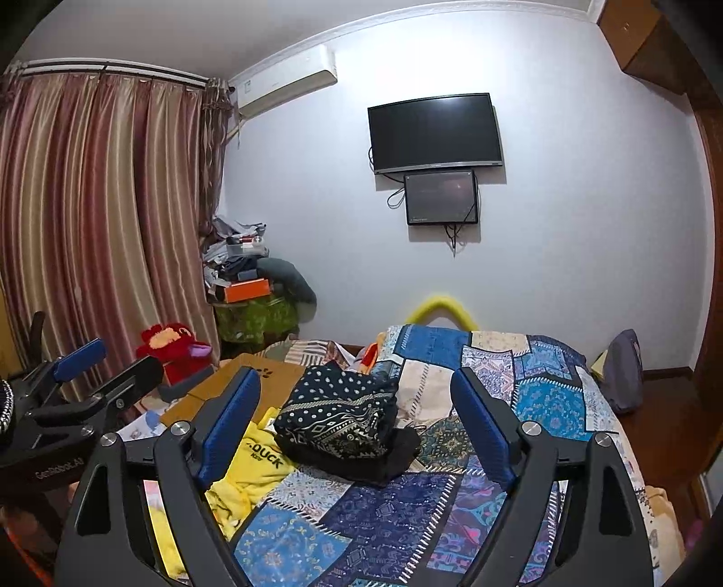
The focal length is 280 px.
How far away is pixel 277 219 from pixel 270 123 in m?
0.78

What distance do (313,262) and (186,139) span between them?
1.44 metres

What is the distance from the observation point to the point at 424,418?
0.66 m

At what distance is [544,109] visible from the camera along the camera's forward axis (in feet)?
3.28

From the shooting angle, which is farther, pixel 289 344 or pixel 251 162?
pixel 251 162

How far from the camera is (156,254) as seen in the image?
4.878 feet

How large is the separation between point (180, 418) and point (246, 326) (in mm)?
1021

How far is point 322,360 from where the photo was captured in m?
1.20

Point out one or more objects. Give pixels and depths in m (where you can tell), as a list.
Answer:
- patchwork bedspread (384, 510): 0.359 m
- grey bag (624, 370)
- crumpled yellow garment (253, 461): 0.471 m
- folded dark navy garment (339, 416): 0.459 m

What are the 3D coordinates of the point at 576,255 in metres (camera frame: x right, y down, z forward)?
(1.227, -0.235, 1.152)

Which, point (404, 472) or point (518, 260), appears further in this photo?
point (518, 260)

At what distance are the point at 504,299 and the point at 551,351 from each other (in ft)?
2.45

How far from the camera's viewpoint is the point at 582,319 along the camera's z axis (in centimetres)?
120.7

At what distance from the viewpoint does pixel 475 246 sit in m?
1.41

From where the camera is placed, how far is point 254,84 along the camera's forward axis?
5.113 feet

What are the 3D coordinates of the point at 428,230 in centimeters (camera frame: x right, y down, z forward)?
(42.8, -38.6, 150.9)

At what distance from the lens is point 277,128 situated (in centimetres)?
175.5

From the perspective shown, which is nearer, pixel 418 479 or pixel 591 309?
pixel 418 479
